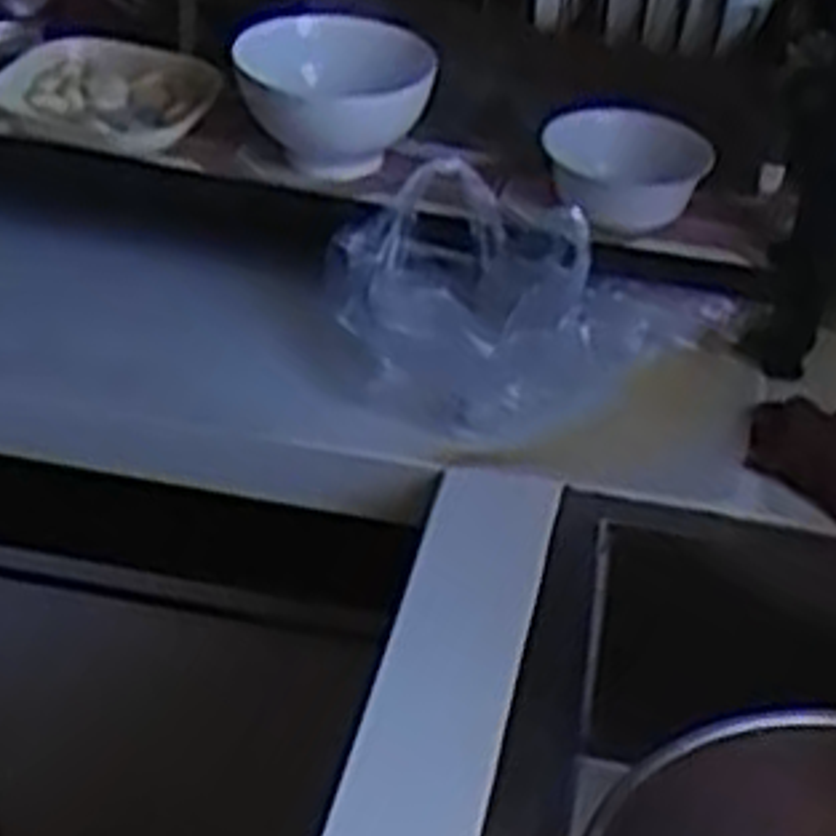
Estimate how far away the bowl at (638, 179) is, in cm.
102.1
